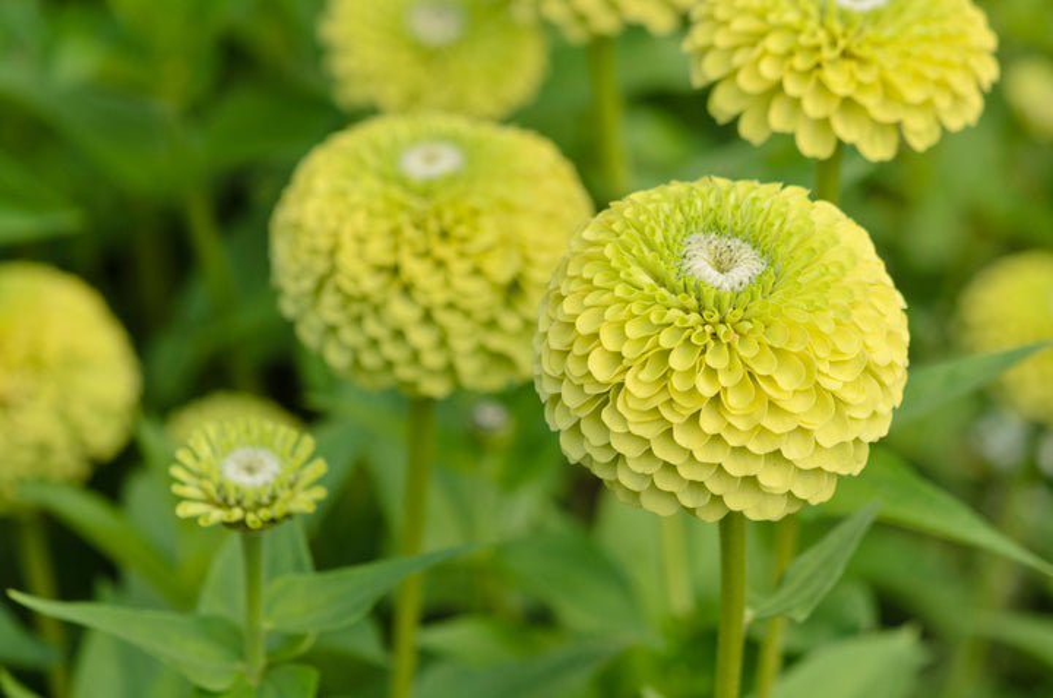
Query: Any idea how far the flower stem seen at (609, 117) is from the green leaf seen at (160, 637)?
Options: 10.5 inches | 1.3 inches | 2.7 inches | 5.3 inches
Result: 10.5 inches
Query: Report the depth value at the flower stem seen at (609, 117).
Options: 24.8 inches | 42.6 inches
Result: 24.8 inches
Query: Is pixel (961, 40) set back farther from the camera than pixel (857, 376)?
Options: No | Yes
Result: Yes
